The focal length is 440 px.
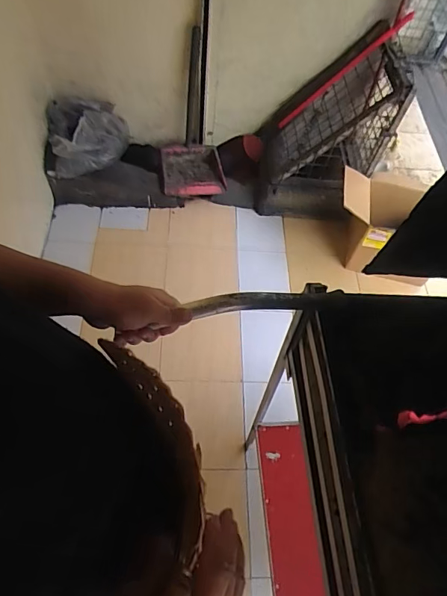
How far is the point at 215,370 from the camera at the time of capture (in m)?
1.607

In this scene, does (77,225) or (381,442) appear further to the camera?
(77,225)

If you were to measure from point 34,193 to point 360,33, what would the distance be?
1405 millimetres

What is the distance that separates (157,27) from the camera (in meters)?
1.556

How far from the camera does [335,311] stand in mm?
690

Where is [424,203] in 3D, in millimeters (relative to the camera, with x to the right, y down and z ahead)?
(251, -118, 555)

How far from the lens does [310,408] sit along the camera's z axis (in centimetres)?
77.0

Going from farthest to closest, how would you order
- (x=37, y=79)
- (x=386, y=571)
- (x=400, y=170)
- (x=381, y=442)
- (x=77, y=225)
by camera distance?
(x=400, y=170) > (x=77, y=225) > (x=37, y=79) > (x=381, y=442) > (x=386, y=571)

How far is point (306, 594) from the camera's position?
108.5 centimetres

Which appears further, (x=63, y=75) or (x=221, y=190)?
(x=221, y=190)

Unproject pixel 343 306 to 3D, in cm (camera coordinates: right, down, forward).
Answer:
(18.7, 1.3, 69.4)

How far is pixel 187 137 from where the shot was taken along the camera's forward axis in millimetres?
1934

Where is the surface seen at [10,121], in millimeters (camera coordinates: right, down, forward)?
(-790, -657, 1649)

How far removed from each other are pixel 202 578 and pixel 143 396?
5.75 inches

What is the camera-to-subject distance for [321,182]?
1.862 m

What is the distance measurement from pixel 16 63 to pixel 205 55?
673mm

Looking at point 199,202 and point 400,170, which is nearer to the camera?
point 199,202

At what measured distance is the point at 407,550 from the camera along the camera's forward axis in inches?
23.78

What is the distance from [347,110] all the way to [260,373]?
1078 mm

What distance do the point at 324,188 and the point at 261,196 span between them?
10.61 inches

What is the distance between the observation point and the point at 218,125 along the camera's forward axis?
6.373 feet

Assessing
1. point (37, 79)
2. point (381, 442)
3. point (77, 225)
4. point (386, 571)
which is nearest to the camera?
point (386, 571)

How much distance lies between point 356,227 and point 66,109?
49.29 inches
